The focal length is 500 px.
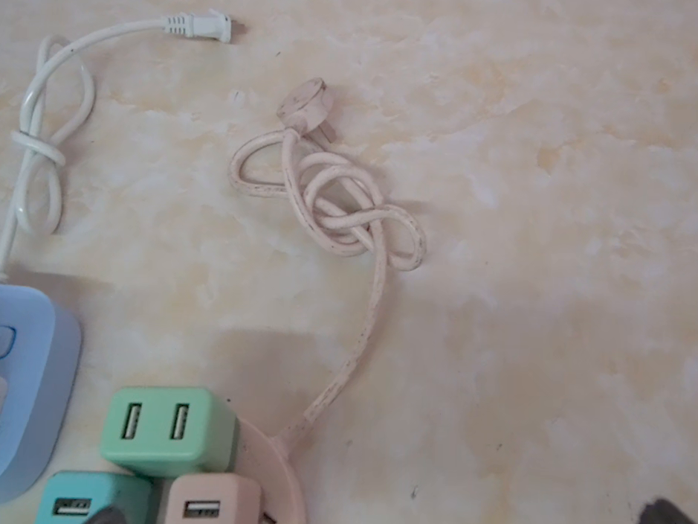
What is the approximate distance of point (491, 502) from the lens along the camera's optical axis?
24.2cm

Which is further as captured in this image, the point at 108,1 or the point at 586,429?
the point at 108,1

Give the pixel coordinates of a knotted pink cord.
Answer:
(335, 204)

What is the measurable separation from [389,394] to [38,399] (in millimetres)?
171

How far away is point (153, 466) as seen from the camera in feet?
0.641

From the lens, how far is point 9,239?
0.986ft

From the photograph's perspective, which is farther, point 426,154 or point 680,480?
point 426,154

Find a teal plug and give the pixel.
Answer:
[71, 516]

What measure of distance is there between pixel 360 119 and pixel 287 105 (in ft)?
0.184

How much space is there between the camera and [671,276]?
288 mm

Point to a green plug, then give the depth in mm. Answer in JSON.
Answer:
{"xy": [168, 427], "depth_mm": 193}

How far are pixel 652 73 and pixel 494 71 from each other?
0.390 ft

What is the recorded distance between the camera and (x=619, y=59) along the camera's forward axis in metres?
0.365

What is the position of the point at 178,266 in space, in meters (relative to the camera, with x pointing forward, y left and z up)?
(0.306, 0.101, -0.002)

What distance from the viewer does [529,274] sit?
11.54 inches

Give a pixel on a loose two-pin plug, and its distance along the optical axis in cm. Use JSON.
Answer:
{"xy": [205, 25], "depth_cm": 36.3}

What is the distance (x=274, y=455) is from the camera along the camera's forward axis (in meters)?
0.230

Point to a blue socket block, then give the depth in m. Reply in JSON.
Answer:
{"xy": [19, 342], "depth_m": 0.260}

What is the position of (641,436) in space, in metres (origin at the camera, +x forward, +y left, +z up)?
(0.251, -0.152, -0.084)

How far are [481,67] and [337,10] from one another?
12.6 centimetres

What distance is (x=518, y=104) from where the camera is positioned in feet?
1.147

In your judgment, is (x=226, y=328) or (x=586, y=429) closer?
(x=586, y=429)
